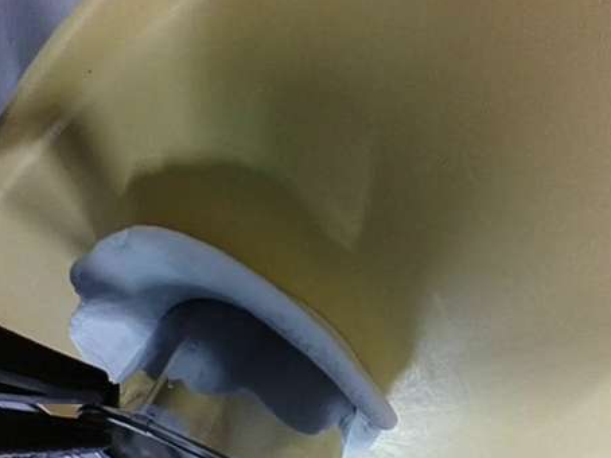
**Question:** Tell me the distance from the viewpoint to the spot at pixel 207,301. Answer in a sentence.
**Answer:** Measured from the camera, the spot at pixel 207,301 is 9.2 centimeters away.

**Question:** For the spot at pixel 119,371 and the spot at pixel 152,276, how much farther from the camera is the first? Answer in a sentence.
**Answer:** The distance from the camera to the spot at pixel 119,371 minus the distance to the spot at pixel 152,276 comes out to 2.6 centimeters.

**Question:** Less than 3.7 centimeters from the camera: is that where the spot at pixel 255,283 is?
**Answer:** No

**Question:** What is the depth value of the spot at pixel 163,415? Answer in a sentence.
**Answer:** The image puts the spot at pixel 163,415 at a depth of 8.1 centimeters.

**Question:** Estimate depth: the spot at pixel 224,251. Answer in a sentence.
**Answer:** Measured from the camera, the spot at pixel 224,251 is 8.1 centimeters away.

**Question:** What's the z-distance of the spot at pixel 176,321 from the camera? Answer in a sentence.
**Answer:** The z-distance from the camera to the spot at pixel 176,321 is 9.3 centimeters.

